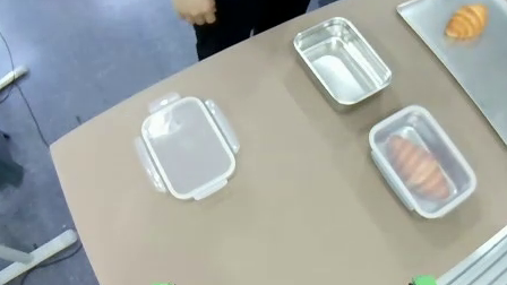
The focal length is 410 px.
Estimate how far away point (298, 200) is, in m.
0.714
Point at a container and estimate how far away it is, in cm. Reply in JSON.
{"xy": [347, 71], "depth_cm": 80.3}
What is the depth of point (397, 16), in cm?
86.2
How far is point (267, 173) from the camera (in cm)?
72.8
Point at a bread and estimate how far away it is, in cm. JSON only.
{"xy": [469, 20], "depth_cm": 81.6}
